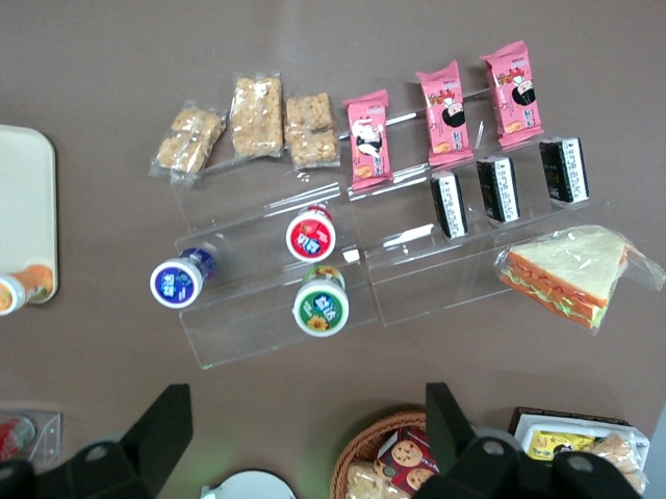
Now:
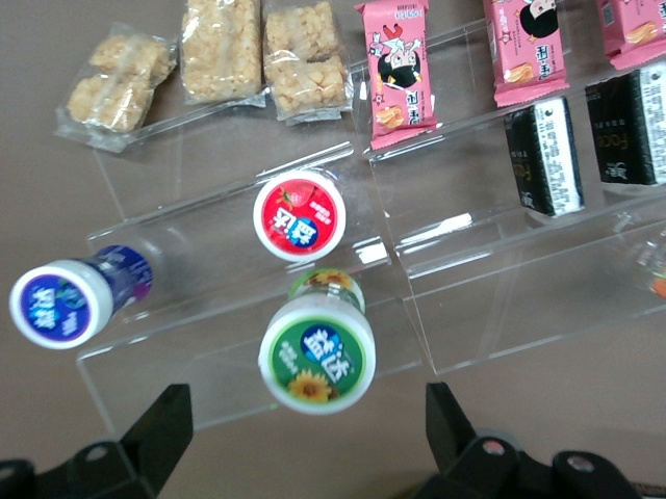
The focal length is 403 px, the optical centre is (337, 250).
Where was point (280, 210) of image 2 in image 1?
[300, 234]
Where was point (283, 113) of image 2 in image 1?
[297, 166]
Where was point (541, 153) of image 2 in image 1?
[443, 204]
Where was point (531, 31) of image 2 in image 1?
[449, 123]
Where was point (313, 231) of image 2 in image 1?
[318, 245]
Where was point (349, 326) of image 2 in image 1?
[336, 295]
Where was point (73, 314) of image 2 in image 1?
[184, 288]
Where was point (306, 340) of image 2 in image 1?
[316, 301]
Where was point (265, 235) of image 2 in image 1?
[292, 248]
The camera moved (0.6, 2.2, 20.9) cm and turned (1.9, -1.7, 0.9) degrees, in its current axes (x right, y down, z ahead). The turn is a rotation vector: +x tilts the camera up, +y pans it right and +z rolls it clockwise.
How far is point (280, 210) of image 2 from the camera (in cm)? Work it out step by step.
Same point in image 1: (300, 234)
Lens distortion: small
Corrected for the turn = (300, 234) rotated by (-1.9, 1.7, -0.9) degrees = (312, 248)
Shift in y = 248 - 210 = 38 px
Pixels from centre = 248 - 250 = -2 px
Depth = (focal length * move down - pixels from centre * move ahead) / shift = (403 * 2.2 - (-2) * 20.9) / 38 = (886.6 - (-41.8)) / 38 = 928.4 / 38 = 24.4 cm
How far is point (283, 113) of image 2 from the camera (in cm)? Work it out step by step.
Same point in image 1: (297, 166)
Lens distortion: small
Corrected for the turn = (297, 166) rotated by (-1.9, 1.7, -0.9) degrees = (308, 181)
Shift in y = 181 - 113 = 68 px
Pixels from centre = 181 - 250 = -69 px
Depth = (focal length * move down - pixels from centre * move ahead) / shift = (403 * 2.2 - (-69) * 20.9) / 68 = (886.6 - (-1442.1)) / 68 = 2328.7 / 68 = 34.2 cm
